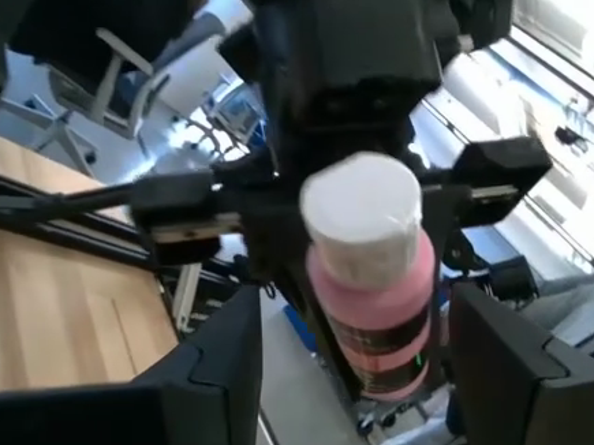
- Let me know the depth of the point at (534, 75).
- Around 366.4 cm.
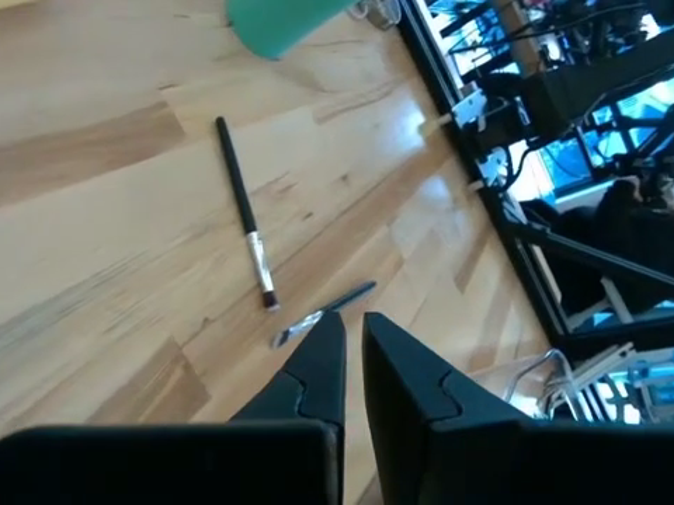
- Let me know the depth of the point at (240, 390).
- Around 26.0 cm.
